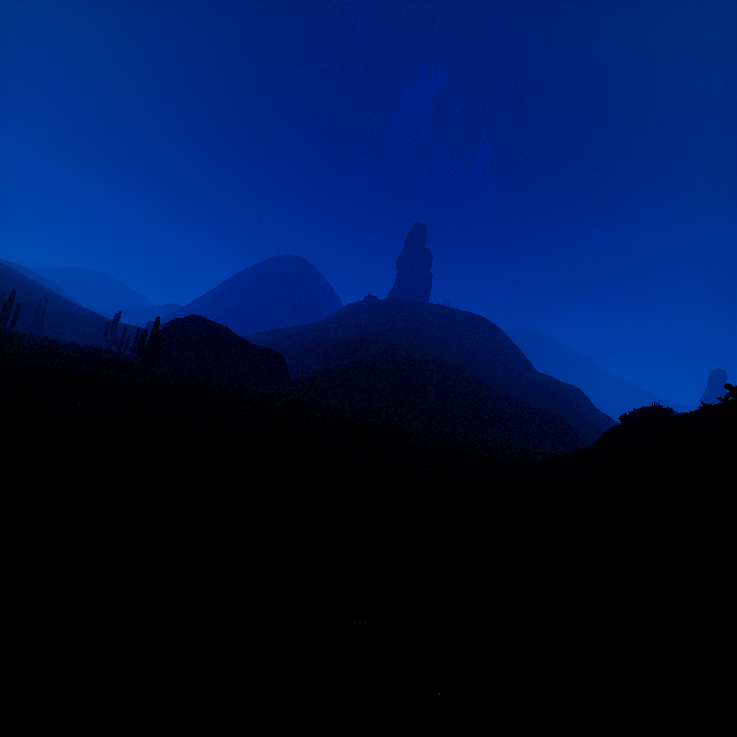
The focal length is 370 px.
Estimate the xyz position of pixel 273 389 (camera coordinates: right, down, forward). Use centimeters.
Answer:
(-669, 150, 2594)

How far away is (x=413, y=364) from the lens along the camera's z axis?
3731cm

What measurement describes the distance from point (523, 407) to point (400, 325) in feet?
96.3

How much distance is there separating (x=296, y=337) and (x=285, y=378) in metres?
36.0

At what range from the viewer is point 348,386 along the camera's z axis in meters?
30.2

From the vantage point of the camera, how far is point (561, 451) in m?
30.7

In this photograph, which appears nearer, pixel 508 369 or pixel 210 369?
pixel 210 369

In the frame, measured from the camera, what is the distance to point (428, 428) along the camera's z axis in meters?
22.5

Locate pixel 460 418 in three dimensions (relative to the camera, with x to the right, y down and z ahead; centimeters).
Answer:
(751, 411, 3022)

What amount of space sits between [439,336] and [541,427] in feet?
97.7

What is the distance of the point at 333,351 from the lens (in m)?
49.9

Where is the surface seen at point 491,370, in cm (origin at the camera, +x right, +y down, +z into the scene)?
(1949, 27, 5856)

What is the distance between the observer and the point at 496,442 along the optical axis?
2395cm

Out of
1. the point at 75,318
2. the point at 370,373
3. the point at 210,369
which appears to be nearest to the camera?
the point at 210,369

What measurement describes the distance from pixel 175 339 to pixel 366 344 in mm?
23759

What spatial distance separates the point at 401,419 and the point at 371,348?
22.4 metres

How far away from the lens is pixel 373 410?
22.8 metres

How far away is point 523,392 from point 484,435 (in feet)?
102

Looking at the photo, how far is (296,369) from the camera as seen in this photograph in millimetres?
51750

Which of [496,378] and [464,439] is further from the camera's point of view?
[496,378]

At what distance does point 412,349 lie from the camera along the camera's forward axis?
173ft

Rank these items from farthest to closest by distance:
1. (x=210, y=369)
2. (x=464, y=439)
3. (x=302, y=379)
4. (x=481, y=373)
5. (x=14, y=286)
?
(x=14, y=286)
(x=481, y=373)
(x=302, y=379)
(x=210, y=369)
(x=464, y=439)
